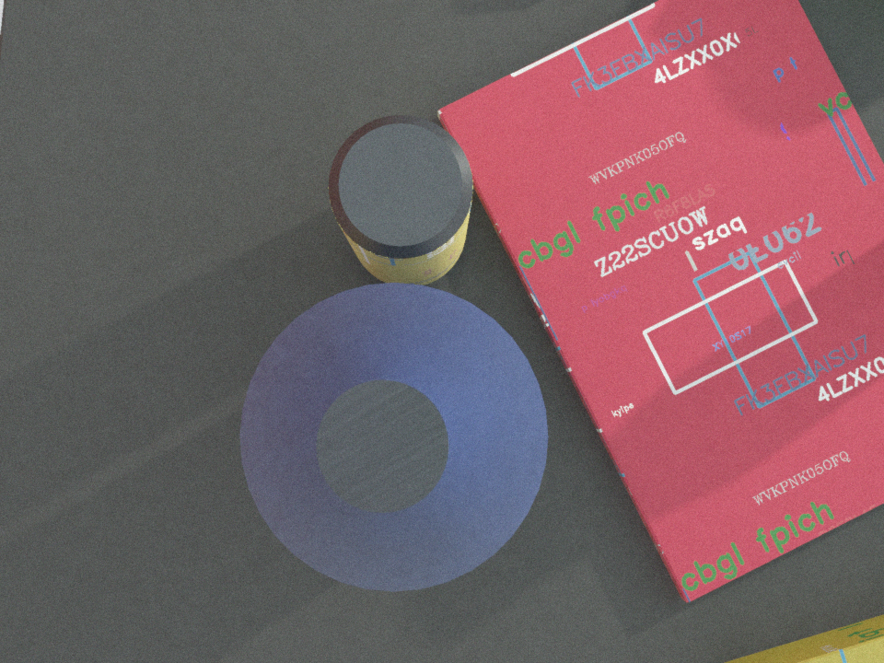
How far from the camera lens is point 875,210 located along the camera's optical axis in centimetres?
60.1

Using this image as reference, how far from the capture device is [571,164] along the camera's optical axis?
60.1cm

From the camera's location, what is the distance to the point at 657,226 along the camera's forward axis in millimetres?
600

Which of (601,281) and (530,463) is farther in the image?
(601,281)

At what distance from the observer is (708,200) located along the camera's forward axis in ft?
1.97

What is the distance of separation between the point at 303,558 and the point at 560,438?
0.25 meters

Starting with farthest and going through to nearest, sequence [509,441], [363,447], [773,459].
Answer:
[773,459] > [509,441] > [363,447]

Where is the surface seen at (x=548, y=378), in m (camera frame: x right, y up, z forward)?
(0.049, -0.022, 0.610)

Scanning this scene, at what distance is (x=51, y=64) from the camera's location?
0.62m

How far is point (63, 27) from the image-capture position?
0.62 m

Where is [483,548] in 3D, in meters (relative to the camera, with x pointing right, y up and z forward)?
(0.012, -0.060, 0.367)

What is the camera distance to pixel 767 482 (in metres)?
0.59

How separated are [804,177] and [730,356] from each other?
89 mm

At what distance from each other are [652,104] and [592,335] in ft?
0.36

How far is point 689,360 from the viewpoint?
1.959 feet

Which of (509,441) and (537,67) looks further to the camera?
(537,67)

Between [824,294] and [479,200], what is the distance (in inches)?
6.43

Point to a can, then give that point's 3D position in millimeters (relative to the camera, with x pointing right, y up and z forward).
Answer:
[402,198], at (-14, 48, 479)
